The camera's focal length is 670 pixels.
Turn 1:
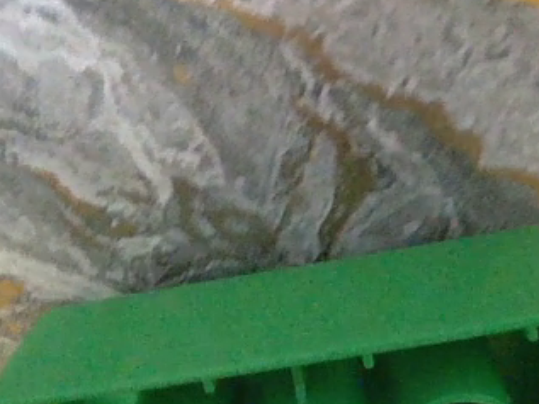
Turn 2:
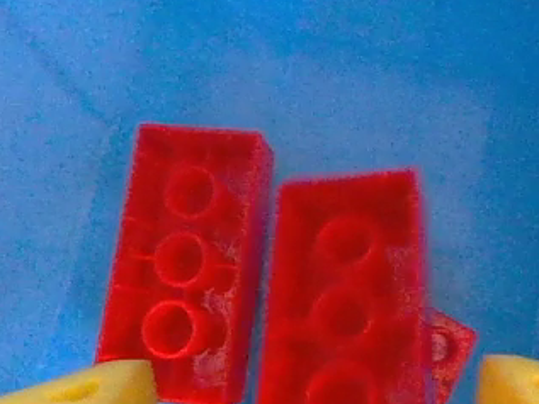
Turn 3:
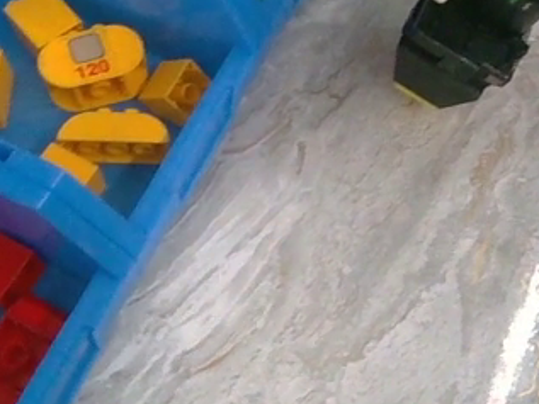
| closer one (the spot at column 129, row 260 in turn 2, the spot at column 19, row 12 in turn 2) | The spot at column 19, row 12 in turn 2 |
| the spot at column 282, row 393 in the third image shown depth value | 38.3 cm |
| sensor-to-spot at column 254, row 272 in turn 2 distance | 16.8 cm |
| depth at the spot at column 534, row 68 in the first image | 7.7 cm |
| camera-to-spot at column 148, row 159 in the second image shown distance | 16.5 cm |
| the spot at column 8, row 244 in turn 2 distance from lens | 14.6 cm |
